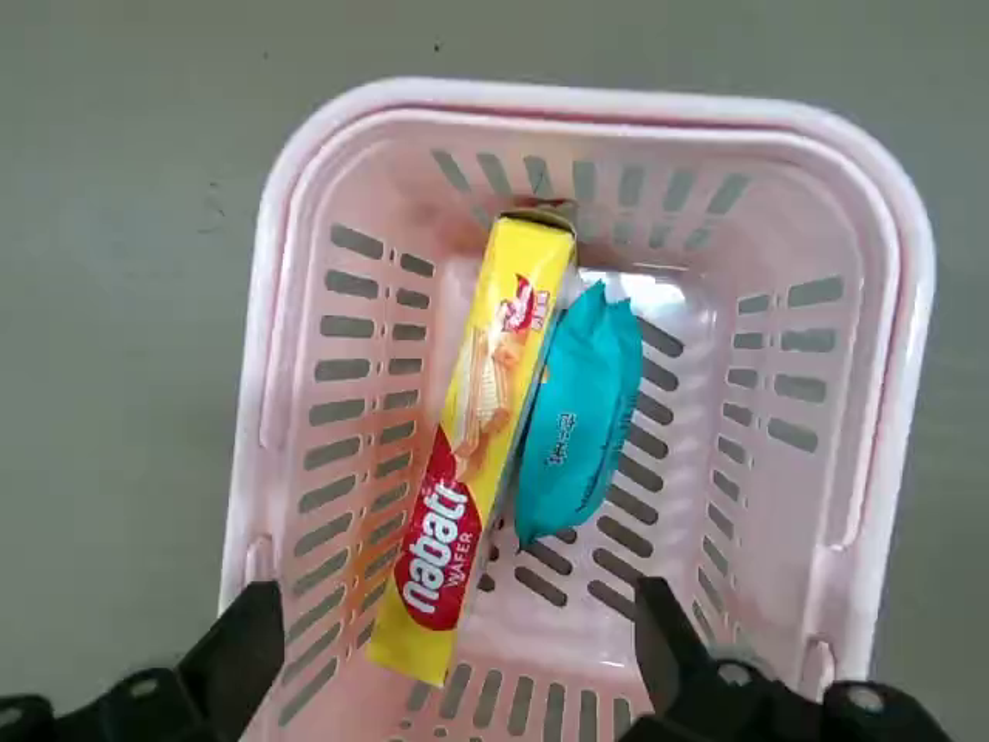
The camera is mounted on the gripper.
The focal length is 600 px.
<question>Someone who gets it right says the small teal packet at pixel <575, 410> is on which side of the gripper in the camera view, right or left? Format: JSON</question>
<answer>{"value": "right"}</answer>
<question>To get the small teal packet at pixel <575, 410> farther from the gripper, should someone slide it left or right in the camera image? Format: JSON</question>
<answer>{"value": "right"}</answer>
